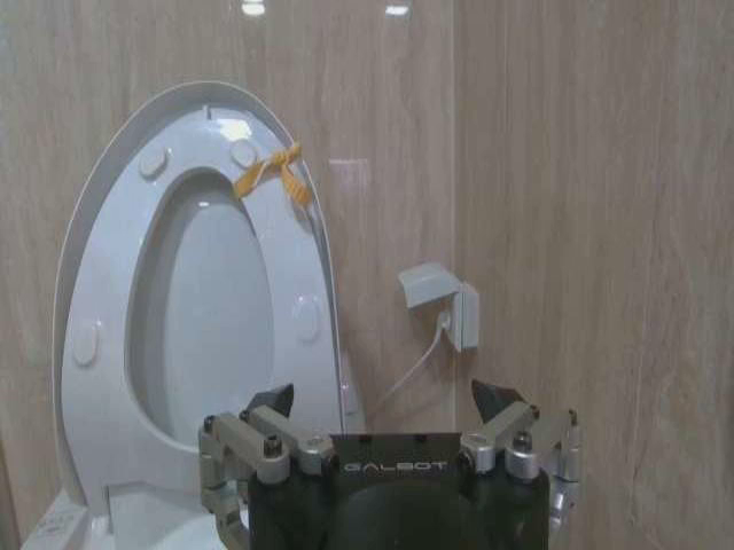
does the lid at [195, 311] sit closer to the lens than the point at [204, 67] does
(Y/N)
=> Y
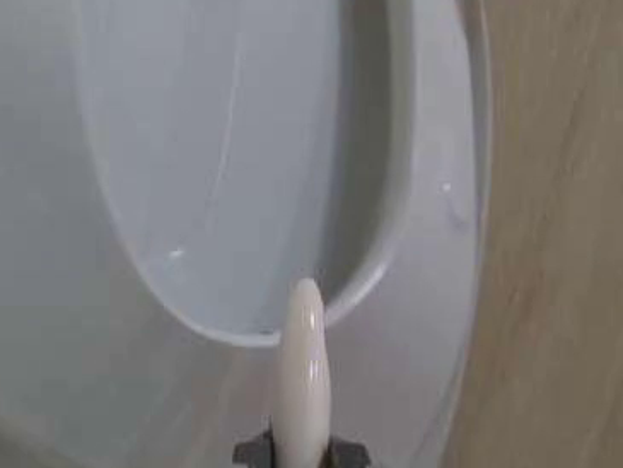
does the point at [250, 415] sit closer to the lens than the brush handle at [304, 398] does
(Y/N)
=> N
